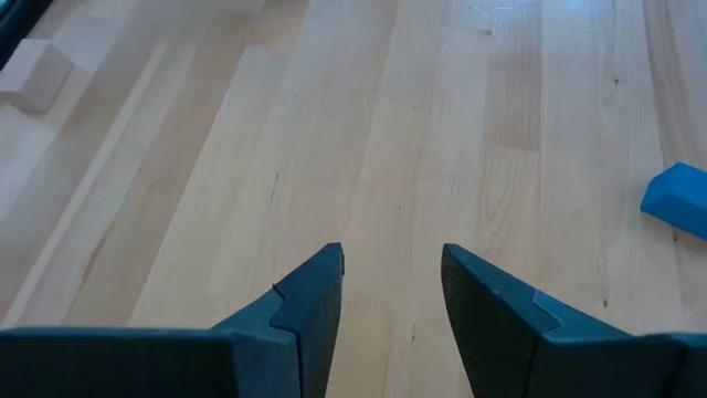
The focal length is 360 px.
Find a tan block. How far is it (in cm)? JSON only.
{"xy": [38, 67], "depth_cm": 32.7}
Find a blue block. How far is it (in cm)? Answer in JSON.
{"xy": [676, 194], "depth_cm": 24.5}
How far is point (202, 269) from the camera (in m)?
0.27
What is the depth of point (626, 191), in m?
0.28
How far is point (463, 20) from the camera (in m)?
0.36
